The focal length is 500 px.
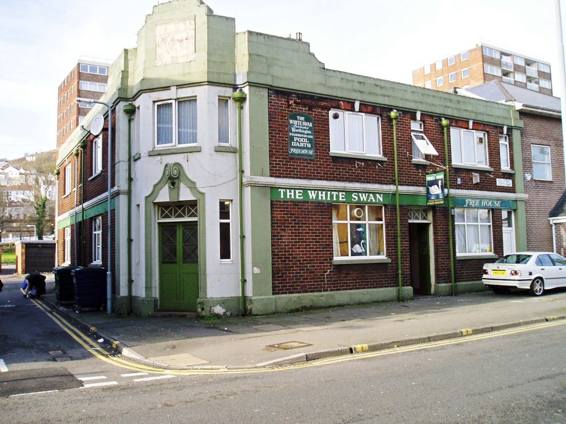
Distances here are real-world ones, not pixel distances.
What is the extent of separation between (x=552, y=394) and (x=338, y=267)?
9555mm

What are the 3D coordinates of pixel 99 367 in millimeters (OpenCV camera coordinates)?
(-3195, 2711, 8648)

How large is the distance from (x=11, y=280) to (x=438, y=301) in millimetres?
27358

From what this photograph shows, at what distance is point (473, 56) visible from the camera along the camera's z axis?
240ft

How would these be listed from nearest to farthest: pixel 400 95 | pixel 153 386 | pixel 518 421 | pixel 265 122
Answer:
pixel 518 421, pixel 153 386, pixel 265 122, pixel 400 95

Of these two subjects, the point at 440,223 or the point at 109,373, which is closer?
the point at 109,373

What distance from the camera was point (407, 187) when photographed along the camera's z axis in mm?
17312

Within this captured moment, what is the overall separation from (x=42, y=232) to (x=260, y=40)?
54.2 meters

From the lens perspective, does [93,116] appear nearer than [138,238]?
No

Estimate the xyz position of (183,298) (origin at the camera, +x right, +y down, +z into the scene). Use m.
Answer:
(-2.85, 2.50, 14.24)

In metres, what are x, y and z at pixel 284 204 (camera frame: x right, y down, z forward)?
(0.04, -0.21, 14.66)

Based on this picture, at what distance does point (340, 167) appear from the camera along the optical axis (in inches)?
627

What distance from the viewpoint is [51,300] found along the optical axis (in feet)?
65.7

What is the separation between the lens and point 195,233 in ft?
47.0

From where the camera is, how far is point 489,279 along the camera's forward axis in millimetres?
17641

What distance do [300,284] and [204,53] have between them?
727 cm

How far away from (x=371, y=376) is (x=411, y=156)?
39.0 feet

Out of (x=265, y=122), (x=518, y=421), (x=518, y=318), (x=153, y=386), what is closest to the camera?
(x=518, y=421)

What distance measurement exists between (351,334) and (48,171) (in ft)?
218

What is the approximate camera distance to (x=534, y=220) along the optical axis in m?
21.1

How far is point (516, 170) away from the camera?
20.5 metres

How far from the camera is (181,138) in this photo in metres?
14.6
